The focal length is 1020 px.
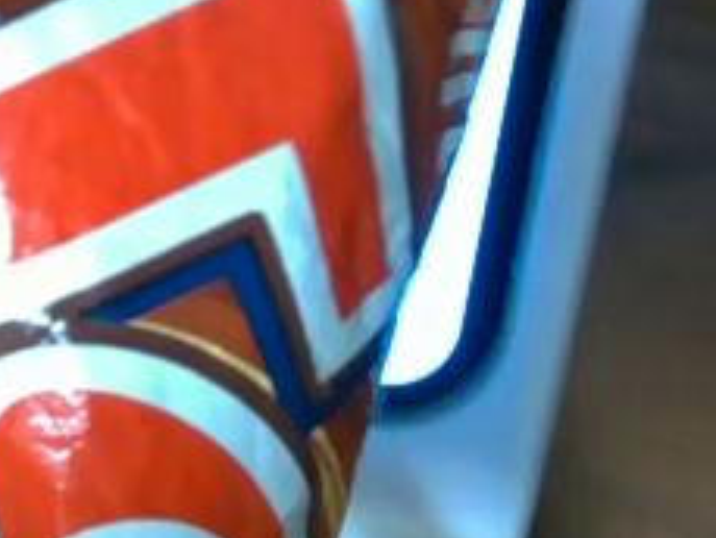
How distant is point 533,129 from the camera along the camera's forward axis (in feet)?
0.436

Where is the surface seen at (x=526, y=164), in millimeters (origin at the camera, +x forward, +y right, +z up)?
(133, 19, 12)

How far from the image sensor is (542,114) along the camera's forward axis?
13.3cm

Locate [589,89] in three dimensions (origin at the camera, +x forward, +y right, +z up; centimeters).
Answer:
(13.5, 2.7, 2.1)

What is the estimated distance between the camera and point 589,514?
0.201m

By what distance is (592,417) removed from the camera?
8.07 inches

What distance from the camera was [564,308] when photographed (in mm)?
140

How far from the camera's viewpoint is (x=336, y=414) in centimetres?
6.2

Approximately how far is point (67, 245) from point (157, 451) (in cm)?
1.2

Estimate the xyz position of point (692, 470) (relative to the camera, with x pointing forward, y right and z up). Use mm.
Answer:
(202, 59, -37)

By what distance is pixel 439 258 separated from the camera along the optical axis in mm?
135

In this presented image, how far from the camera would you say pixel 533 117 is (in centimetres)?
13.3

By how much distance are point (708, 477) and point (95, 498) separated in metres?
0.168

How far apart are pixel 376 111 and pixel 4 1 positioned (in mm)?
21

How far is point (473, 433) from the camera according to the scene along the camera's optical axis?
5.47 inches

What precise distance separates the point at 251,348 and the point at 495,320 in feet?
0.270

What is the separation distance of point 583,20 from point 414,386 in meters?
0.048
